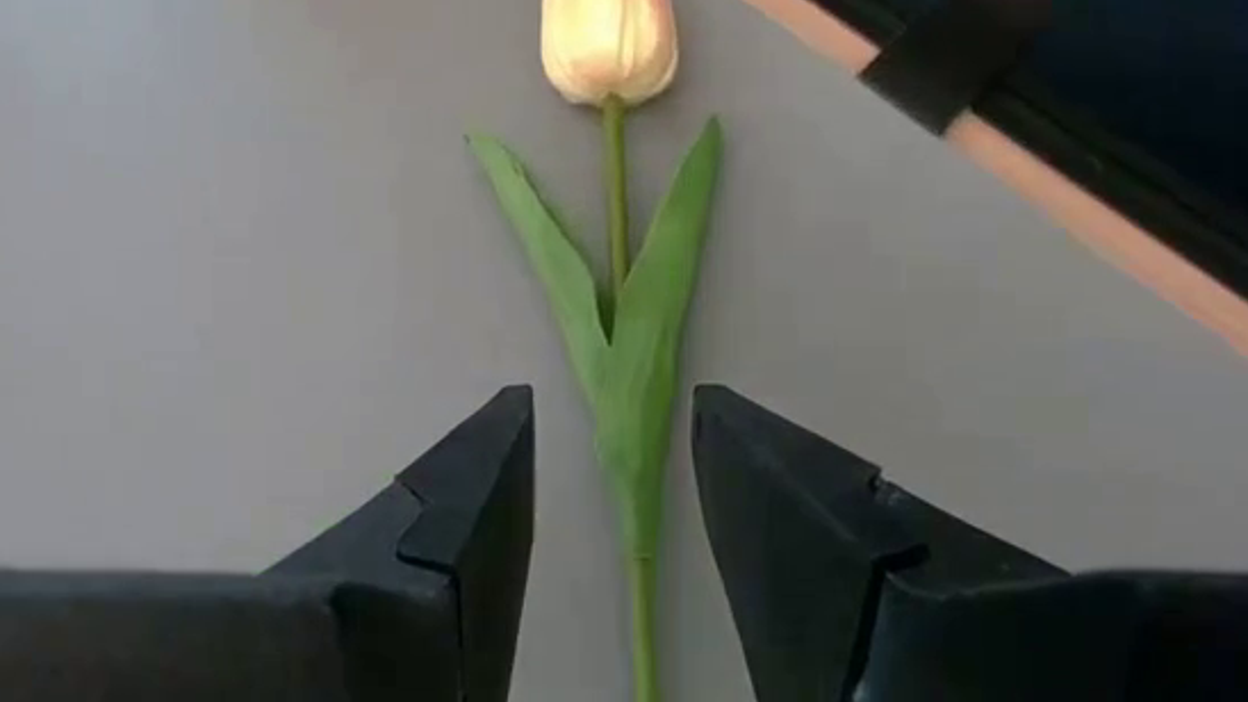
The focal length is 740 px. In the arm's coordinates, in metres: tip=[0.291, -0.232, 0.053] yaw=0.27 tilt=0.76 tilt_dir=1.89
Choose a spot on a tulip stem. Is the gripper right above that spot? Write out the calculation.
Tulip stem: pixel (629, 484)
Spot straight below the gripper: (609, 489)
Offset right in the picture ≈ 0.004 m
Offset up in the picture ≈ 0.001 m
Picture right, in the arm's axes = (cos(yaw), sin(yaw)) = (cos(0.27), sin(0.27)) = (0.964, 0.267)
Picture up, in the arm's axes = (-sin(yaw), cos(yaw)) = (-0.267, 0.964)
Move = offset right × picture right + offset up × picture up = 0.004 × (0.964, 0.267) + 0.001 × (-0.267, 0.964) = (0.004, 0.002) m
New position = tip + move = (0.291, -0.232) + (0.004, 0.002) = (0.295, -0.230) m
Length of the move = √(0.004² + 0.002²) = 0.004 m
Lined up (within 0.02 m)? 0.004 < 0.02, so yes
